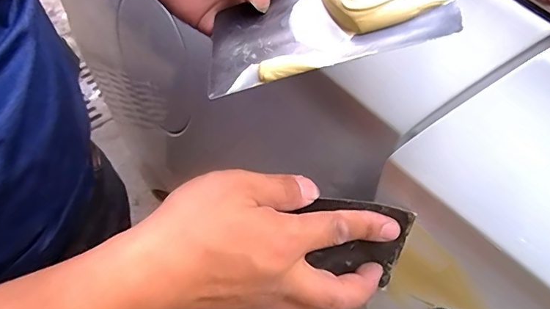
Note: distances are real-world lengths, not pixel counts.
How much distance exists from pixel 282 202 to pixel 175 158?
40.9 centimetres

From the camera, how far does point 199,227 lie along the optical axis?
237 millimetres

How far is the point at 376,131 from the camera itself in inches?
11.43

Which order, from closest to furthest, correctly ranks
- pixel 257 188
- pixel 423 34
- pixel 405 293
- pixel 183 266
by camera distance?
1. pixel 423 34
2. pixel 183 266
3. pixel 257 188
4. pixel 405 293

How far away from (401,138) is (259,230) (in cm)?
11.5

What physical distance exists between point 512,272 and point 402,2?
161 mm

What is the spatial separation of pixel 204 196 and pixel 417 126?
144mm

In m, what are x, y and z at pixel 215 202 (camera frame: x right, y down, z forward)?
(-0.033, 0.027, 0.246)

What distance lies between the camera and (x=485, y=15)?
246mm

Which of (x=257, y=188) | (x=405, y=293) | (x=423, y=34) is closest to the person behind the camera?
(x=423, y=34)

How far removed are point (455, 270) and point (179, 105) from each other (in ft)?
1.538

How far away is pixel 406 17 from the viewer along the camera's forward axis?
0.205 m

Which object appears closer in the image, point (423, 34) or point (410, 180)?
point (423, 34)

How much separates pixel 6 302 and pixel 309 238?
0.507 ft

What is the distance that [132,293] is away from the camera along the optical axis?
0.222m

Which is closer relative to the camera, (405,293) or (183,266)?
(183,266)

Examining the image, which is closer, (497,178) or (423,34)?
(423,34)

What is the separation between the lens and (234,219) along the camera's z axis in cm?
24.2

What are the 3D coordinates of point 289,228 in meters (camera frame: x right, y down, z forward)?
(0.008, 0.043, 0.252)

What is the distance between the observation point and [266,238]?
9.62 inches

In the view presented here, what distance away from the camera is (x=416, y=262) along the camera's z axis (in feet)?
0.952

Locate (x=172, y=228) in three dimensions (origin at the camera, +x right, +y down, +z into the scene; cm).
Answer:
(-5.5, 4.0, 23.5)

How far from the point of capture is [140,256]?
22.7 cm
